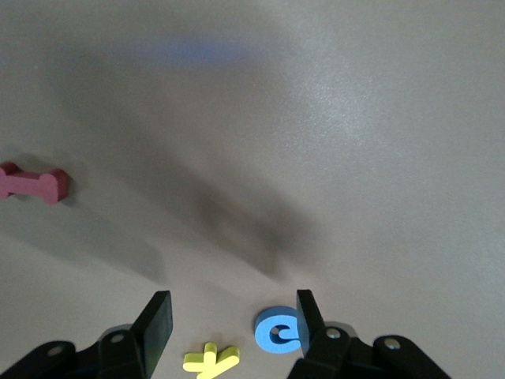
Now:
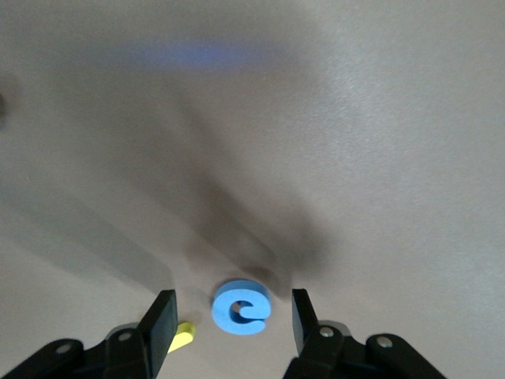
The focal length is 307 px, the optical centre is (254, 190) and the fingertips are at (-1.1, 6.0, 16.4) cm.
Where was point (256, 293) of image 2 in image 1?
[291, 317]
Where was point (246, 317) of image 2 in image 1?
[284, 338]
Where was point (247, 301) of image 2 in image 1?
[284, 325]
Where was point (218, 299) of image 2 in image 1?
[260, 325]
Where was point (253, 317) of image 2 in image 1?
[290, 338]
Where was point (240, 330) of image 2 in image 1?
[280, 349]
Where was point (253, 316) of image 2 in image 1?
[290, 336]
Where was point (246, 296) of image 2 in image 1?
[283, 321]
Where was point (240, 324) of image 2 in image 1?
[280, 344]
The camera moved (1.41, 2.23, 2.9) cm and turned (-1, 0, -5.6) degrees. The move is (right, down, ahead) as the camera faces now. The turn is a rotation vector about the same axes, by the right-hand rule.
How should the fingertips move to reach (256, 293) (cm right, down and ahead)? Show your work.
Match in image 1: (291, 317)
Lens distortion: small
With the camera's turn undone = (291, 317) rotated by (1, 0, 5.6) degrees = (279, 314)
Disparity in x = 279 − 256 = 23 px
Pixels from centre = 279 − 254 = 25 px
Depth = (focal length × move right − pixels from centre × move ahead) / disparity = (307 × 1.41 − 25 × 2.9) / 23 = (432.87 − 72.5) / 23 = 360.37 / 23 = 15.7 cm
Right of the camera = (x − centre x) × depth / focal length = (256 − 254) × 15.7 / 307 = 0.1 cm
Down from the camera = (y − centre y) × depth / focal length = (293 − 190) × 15.7 / 307 = 5.3 cm
Offset = (right, down, depth) − fingertips = (0.1, 5.3, 15.7) − (-1.1, 6.0, 16.4) = (1.2, -0.7, -0.7) cm
If I closed now, would that point be between the fingertips? yes
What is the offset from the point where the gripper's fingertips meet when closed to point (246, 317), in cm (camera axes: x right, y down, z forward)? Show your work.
Match in image 1: (284, 338)
Lens distortion: small
With the camera's turn undone = (284, 338) rotated by (1, 0, 5.6) degrees = (270, 334)
Disparity in x = 270 − 246 = 24 px
Pixels from centre = 270 − 254 = 16 px
Depth = (focal length × move right − pixels from centre × move ahead) / disparity = (307 × 1.41 − 16 × 2.9) / 24 = (432.87 − 46.4) / 24 = 386.47 / 24 = 16.1 cm
Right of the camera = (x − centre x) × depth / focal length = (246 − 254) × 16.1 / 307 = -0.4 cm
Down from the camera = (y − centre y) × depth / focal length = (317 − 190) × 16.1 / 307 = 6.7 cm
Offset = (right, down, depth) − fingertips = (-0.4, 6.7, 16.1) − (-1.1, 6.0, 16.4) = (0.7, 0.7, -0.3) cm
If I closed now, would that point be between the fingertips? yes
